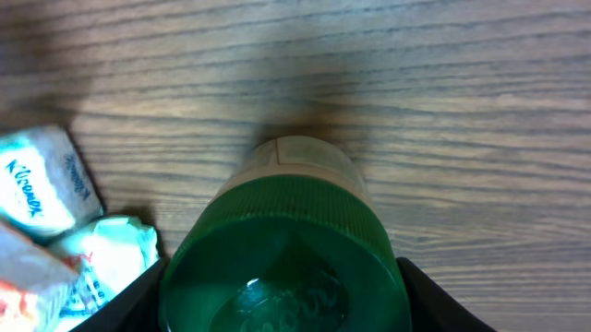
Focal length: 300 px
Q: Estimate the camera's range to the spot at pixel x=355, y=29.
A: Approximately 13.0 centimetres.
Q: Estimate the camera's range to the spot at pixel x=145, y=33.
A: Approximately 13.8 centimetres.
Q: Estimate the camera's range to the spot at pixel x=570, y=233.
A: Approximately 15.0 centimetres.
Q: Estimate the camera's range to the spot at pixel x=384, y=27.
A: Approximately 12.9 centimetres.
